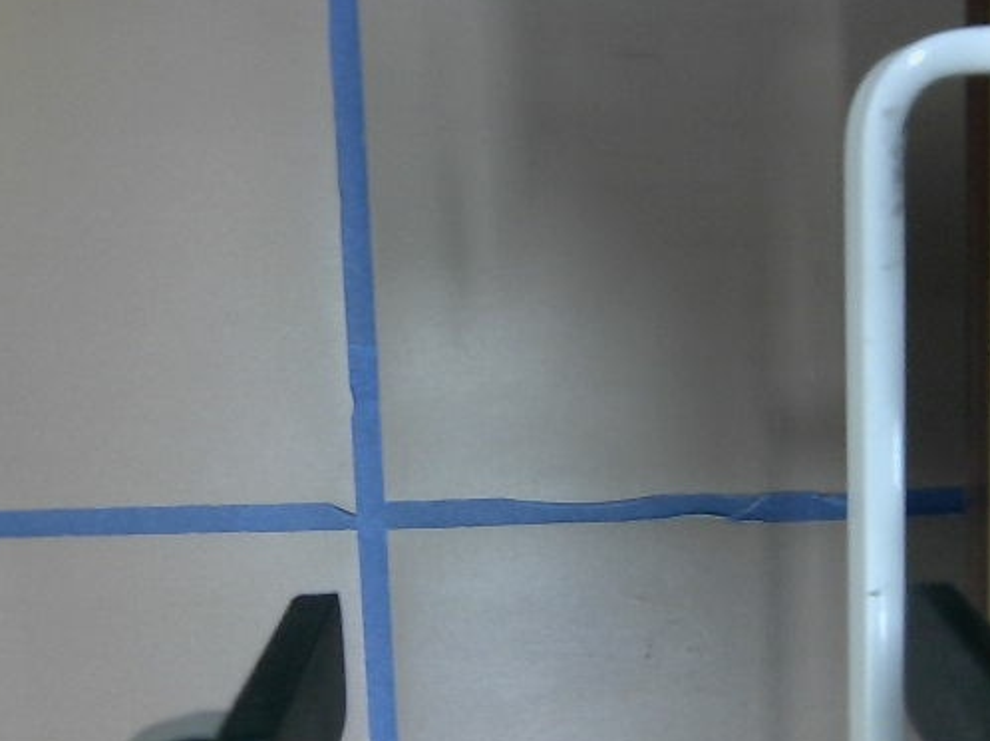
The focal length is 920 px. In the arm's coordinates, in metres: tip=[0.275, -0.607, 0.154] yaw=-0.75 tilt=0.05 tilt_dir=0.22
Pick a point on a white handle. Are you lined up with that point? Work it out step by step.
White handle: pixel (989, 48)
Spot straight below the gripper: (572, 412)
Error right in the image ≈ 0.068 m
Error up in the image ≈ 0.096 m
Image right, in the arm's axes = (cos(yaw), sin(yaw)) = (cos(-0.75), sin(-0.75)) = (0.732, -0.682)
Image up, in the arm's axes = (-sin(yaw), cos(yaw)) = (0.682, 0.732)
Move = error right × image right + error up × image up = 0.068 × (0.732, -0.682) + 0.096 × (0.682, 0.732) = (0.115, 0.024) m
Goal = tip + move = (0.275, -0.607) + (0.115, 0.024) = (0.390, -0.583) m
Distance to move = √(0.115² + 0.024²) = 0.117 m
Lined up (within 0.02 m)? 0.117 ≥ 0.02, so no
